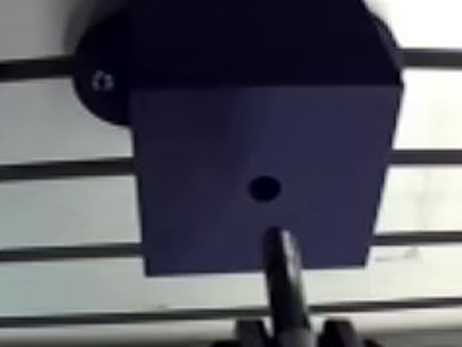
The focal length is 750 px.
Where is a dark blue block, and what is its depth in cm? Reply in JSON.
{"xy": [264, 57], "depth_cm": 19.8}
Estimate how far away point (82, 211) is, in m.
0.321
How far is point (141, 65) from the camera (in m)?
0.198
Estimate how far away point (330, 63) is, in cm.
19.5
